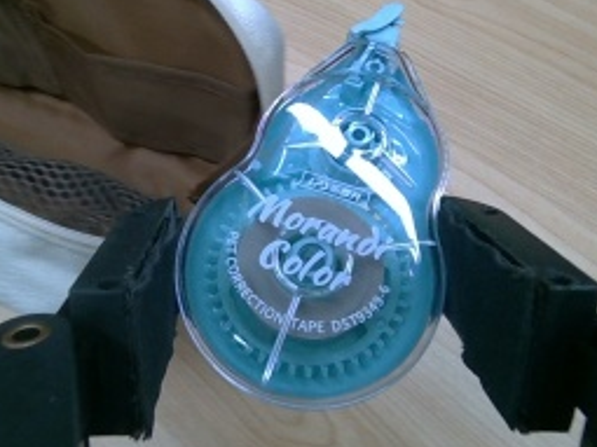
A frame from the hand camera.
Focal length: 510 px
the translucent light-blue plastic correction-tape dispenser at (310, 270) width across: 40 mm
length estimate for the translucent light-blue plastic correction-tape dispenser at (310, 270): 58 mm
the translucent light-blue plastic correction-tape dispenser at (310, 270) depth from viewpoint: 78 mm
